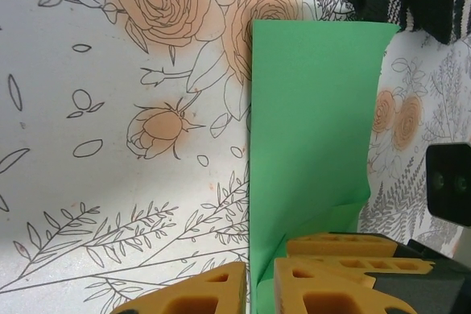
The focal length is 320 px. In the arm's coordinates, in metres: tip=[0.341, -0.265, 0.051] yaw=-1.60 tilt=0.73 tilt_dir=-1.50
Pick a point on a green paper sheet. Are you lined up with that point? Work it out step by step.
Green paper sheet: at (316, 68)
Spot straight below the gripper: (189, 220)
Offset right in the image ≈ 0.065 m
Offset up in the image ≈ 0.052 m
Image right, in the arm's axes = (cos(yaw), sin(yaw)) = (cos(-1.60), sin(-1.60)) = (-0.029, -1.000)
Image up, in the arm's axes = (-sin(yaw), cos(yaw)) = (1.000, -0.029)
Move = offset right × image right + offset up × image up = 0.065 × (-0.029, -1.000) + 0.052 × (1.000, -0.029) = (0.050, -0.067) m
Goal = tip + move = (0.341, -0.265) + (0.050, -0.067) = (0.391, -0.332) m
Distance to move = √(0.050² + (-0.067)²) = 0.084 m
Lined up (within 0.02 m)? 0.084 ≥ 0.02, so no
